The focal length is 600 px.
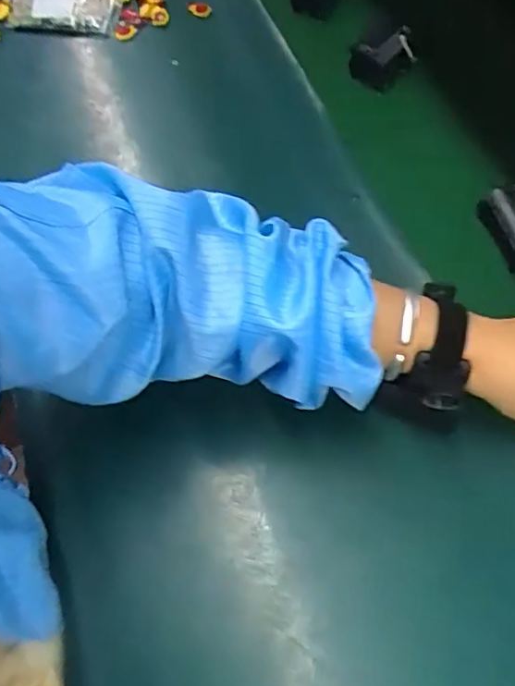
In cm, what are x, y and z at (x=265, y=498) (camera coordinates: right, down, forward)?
(0.6, 11.3, 43.3)

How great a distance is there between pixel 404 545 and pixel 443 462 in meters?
0.06

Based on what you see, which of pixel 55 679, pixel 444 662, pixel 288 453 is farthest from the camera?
pixel 288 453

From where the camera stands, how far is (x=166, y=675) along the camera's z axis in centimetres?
38.8

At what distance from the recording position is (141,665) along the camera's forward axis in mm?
391

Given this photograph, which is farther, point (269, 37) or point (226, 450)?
point (269, 37)

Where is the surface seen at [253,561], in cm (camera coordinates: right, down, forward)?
(-0.3, 15.3, 41.8)

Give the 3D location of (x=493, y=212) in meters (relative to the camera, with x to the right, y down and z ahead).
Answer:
(0.208, -0.115, 0.526)

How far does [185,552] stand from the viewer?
1.393 ft

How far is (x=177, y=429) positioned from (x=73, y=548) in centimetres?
11.1

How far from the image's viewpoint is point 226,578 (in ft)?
1.36

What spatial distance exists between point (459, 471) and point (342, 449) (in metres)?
0.08

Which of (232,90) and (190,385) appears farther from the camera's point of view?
(232,90)

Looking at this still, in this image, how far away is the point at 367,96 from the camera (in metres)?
0.68

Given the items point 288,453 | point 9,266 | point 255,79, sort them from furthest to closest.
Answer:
point 255,79 → point 288,453 → point 9,266

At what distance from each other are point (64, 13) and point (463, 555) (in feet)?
2.43

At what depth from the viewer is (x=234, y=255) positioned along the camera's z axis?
35.5 centimetres

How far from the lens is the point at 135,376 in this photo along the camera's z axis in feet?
1.20

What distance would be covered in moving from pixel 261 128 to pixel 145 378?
39.1cm

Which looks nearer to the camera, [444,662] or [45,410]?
[444,662]

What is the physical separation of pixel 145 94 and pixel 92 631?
0.58m

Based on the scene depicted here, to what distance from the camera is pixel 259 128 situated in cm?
65.2

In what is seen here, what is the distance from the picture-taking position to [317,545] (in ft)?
1.38
